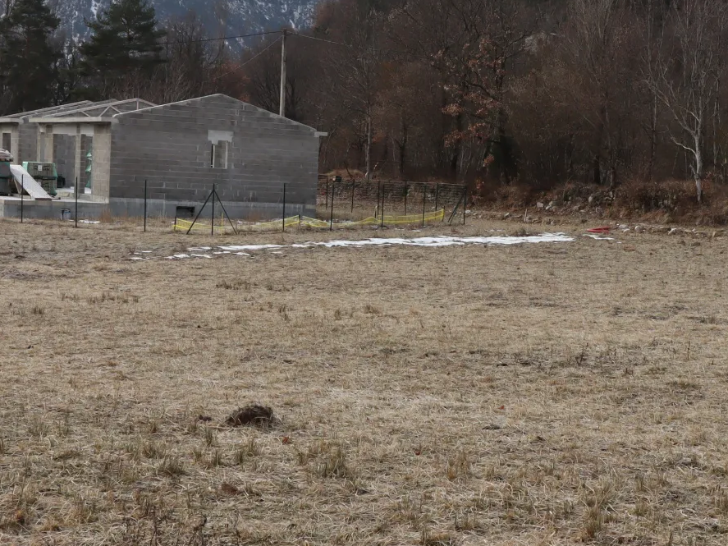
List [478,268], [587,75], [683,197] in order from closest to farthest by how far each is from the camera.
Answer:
[478,268]
[683,197]
[587,75]

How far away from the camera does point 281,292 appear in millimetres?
18495

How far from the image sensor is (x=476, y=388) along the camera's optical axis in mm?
10562

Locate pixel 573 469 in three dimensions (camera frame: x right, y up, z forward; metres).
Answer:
(1.36, -1.28, 7.65)

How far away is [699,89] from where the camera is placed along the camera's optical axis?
43.7m

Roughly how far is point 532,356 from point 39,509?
22.0 feet

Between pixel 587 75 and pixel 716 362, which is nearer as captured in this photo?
pixel 716 362

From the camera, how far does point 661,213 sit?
4188cm

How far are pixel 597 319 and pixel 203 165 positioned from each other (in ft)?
97.1

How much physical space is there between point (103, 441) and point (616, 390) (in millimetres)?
4599

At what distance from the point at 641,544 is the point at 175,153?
38.0m

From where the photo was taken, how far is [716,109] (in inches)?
1774

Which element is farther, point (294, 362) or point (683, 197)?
point (683, 197)

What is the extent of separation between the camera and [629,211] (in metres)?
43.4

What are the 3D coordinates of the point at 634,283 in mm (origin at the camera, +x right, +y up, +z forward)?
(4868, -195, 20946)

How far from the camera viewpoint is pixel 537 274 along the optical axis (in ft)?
73.6

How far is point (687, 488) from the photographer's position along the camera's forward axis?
7.15 meters

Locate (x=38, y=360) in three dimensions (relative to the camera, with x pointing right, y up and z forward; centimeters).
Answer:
(-300, -82, 1163)

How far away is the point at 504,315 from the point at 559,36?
41.2 m

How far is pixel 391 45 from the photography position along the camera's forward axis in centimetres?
6666

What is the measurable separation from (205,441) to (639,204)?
121 feet

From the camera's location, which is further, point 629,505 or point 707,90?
point 707,90

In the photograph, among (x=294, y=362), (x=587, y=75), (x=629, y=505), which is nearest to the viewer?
(x=629, y=505)
